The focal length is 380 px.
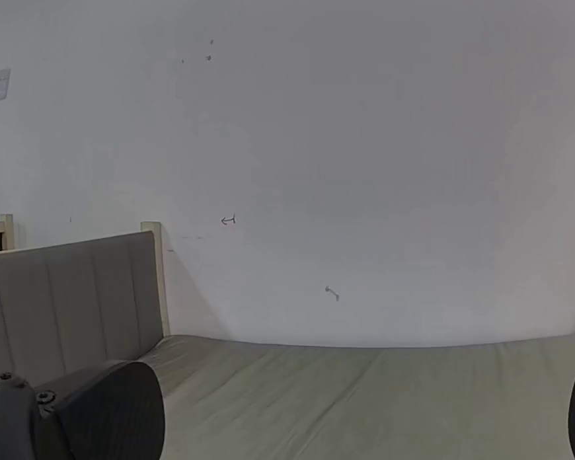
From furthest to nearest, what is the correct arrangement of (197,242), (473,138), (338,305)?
(197,242) → (338,305) → (473,138)

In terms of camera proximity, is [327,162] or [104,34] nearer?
[327,162]

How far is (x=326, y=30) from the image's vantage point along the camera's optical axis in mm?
1073

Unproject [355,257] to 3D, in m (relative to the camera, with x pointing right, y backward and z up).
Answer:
(0.202, -1.121, -0.085)

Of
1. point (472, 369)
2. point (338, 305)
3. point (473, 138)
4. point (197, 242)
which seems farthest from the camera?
point (197, 242)

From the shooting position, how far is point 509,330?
1.017 m

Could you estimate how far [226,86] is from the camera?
1178 millimetres

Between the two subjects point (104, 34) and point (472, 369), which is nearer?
point (472, 369)

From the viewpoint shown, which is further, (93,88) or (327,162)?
(93,88)

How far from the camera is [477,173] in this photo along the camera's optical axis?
3.280 ft

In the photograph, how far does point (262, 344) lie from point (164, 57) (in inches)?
40.98

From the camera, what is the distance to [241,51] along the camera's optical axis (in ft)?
3.786

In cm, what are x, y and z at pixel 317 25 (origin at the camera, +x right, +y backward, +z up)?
(7.5, -107.9, 65.2)

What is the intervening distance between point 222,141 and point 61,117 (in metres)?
0.793

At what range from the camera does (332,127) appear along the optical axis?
1101 mm

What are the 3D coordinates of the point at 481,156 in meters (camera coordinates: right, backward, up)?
(0.572, -0.991, 0.211)

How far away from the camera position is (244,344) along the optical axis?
120.1 centimetres

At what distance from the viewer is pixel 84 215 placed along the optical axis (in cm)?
137.7

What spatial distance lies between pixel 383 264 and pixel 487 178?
0.412 m

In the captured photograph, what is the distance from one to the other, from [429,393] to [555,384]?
31.3 centimetres

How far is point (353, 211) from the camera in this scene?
1.109 meters

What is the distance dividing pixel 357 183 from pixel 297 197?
0.622 ft

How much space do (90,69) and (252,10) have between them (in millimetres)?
722
